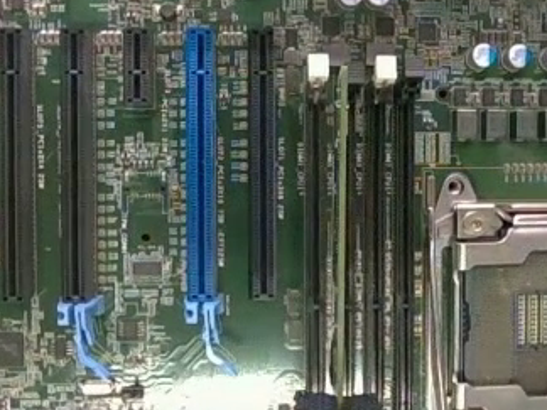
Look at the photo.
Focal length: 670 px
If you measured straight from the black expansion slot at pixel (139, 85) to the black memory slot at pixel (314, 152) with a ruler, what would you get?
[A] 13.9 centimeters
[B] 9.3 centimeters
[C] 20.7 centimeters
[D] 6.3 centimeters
[D] 6.3 centimeters
